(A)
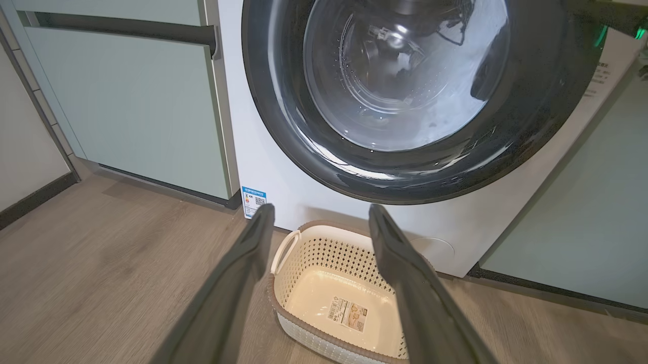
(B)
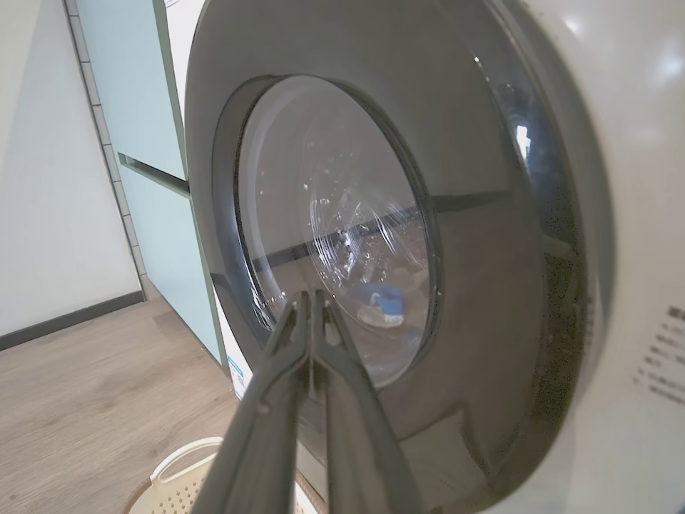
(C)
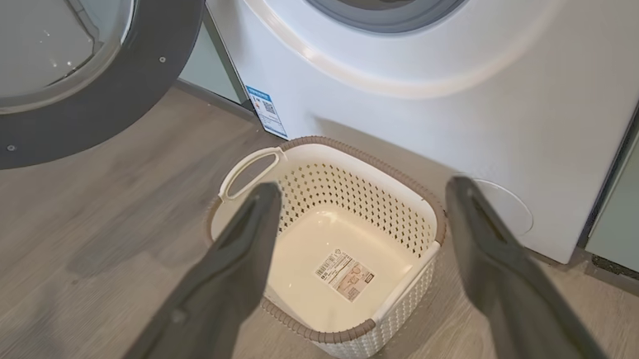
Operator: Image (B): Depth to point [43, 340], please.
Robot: Point [43, 340] is at a depth of 88.6 centimetres.
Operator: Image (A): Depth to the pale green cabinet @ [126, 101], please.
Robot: Seen from the camera, the pale green cabinet @ [126, 101] lies at a depth of 55.3 centimetres.
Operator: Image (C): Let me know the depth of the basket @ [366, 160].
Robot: The z-distance from the camera to the basket @ [366, 160] is 55.5 centimetres.
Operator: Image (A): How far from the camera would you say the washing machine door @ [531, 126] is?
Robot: Along the camera's viewing axis, the washing machine door @ [531, 126] is 33.0 centimetres out.
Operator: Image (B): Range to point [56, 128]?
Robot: Point [56, 128] is at a depth of 87.7 centimetres.
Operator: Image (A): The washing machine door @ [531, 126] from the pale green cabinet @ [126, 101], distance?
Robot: The estimated distance from the pale green cabinet @ [126, 101] to the washing machine door @ [531, 126] is 76.7 centimetres.
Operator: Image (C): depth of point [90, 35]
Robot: Point [90, 35] is at a depth of 47.4 centimetres.
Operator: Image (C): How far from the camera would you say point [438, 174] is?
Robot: The image puts point [438, 174] at a depth of 54.2 centimetres.
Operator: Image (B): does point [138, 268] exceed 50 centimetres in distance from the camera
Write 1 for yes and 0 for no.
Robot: 1
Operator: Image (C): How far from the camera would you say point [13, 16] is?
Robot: The image puts point [13, 16] at a depth of 42.7 centimetres.
